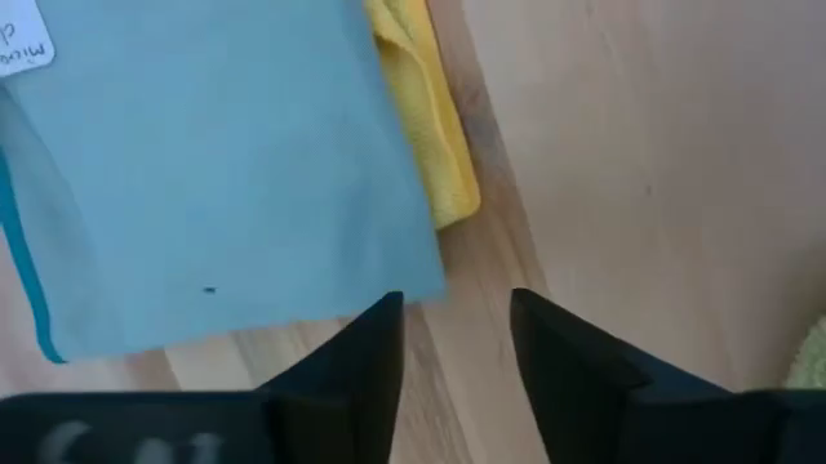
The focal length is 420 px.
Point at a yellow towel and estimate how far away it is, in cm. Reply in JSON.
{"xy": [443, 137], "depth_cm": 12.3}
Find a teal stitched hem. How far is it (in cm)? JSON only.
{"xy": [9, 214], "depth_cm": 16.8}
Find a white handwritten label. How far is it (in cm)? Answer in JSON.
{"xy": [27, 49], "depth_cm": 15.3}
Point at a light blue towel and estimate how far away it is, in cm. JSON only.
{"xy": [213, 201], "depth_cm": 15.2}
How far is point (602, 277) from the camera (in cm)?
12.4
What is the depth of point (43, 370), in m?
0.22
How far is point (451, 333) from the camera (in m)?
0.14
